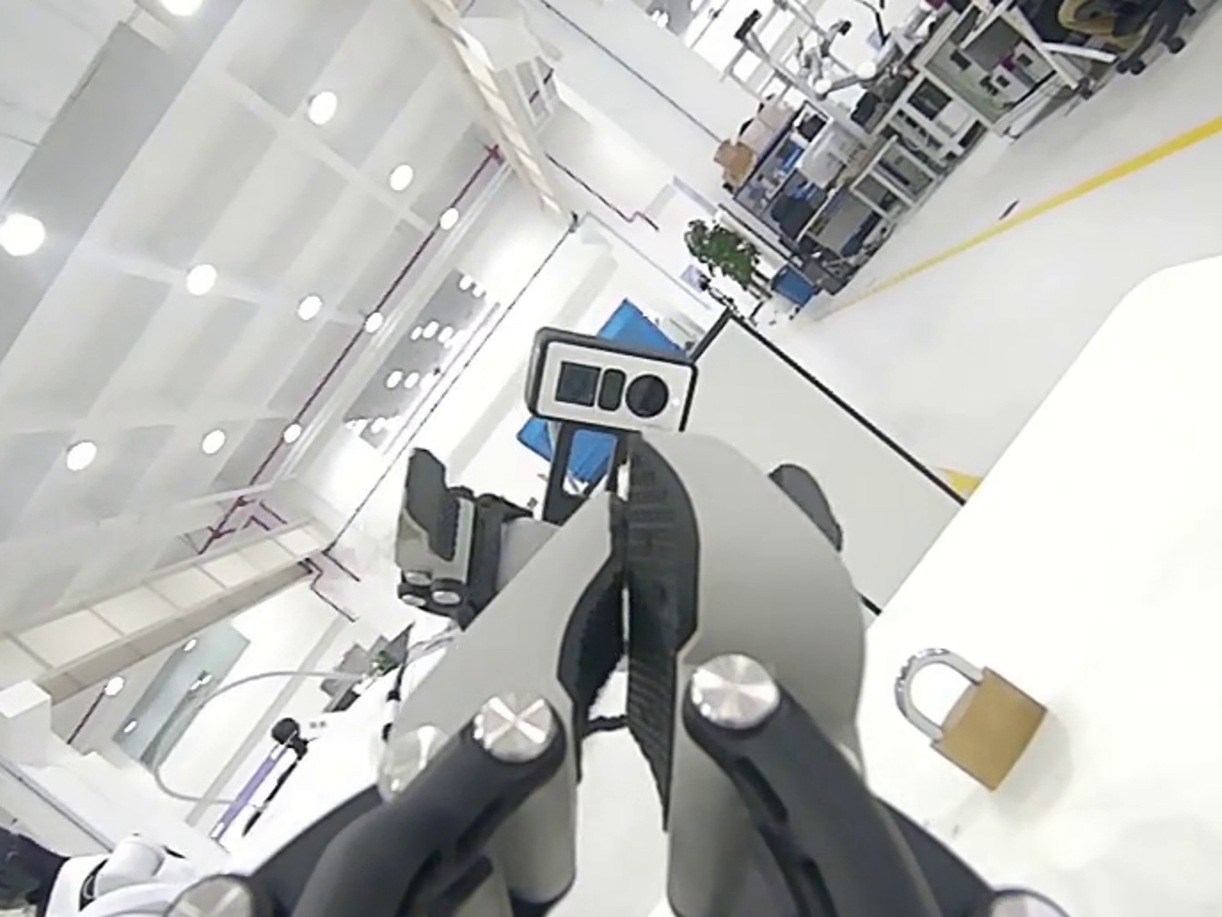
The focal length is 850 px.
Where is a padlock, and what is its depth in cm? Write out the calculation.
Position in the image: (993, 720)
Opposite edges: (935, 748), (991, 670)
Size in pixels = sqrt((991 - 935)^2 + (748 - 670)^2) = 96 px
Real size ≈ 4.2 cm
Distance from the camera = focal length * real size / size in pixels = 850 * 4.2 / 96 = 37.2 cm
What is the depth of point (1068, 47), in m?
3.947
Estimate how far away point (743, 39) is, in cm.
631.5
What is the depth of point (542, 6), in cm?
537.6
